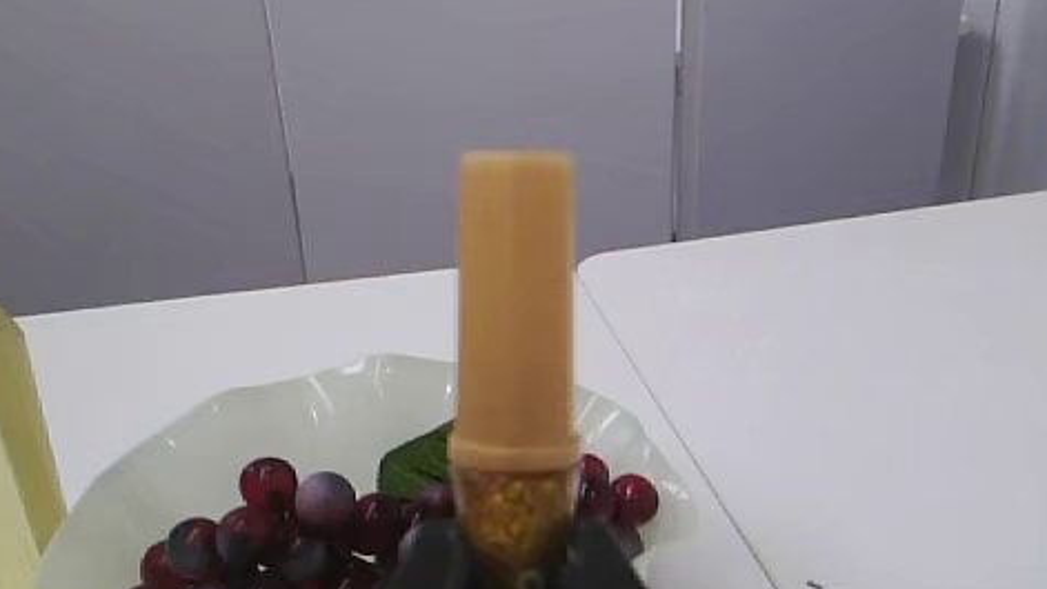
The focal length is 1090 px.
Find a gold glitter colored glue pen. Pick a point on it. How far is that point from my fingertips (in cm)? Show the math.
Where the fingertips would meet: at (507, 553), depth ≈ 12.1 cm
Gold glitter colored glue pen: at (516, 445), depth ≈ 10.5 cm
Forward = object depth − fingertip depth = 10.5 − 12.1 = -1.6 cm
Right of the fingertips ≈ 0.1 cm
Down from the fingertips ≈ -1.4 cm
Distance = √(forward² + right² + down²) = √((-1.6)² + 0.1² + (-1.4)²) = 2.1 cm
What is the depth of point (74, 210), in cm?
115.9
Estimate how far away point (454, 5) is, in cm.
109.6
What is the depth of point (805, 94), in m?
1.214
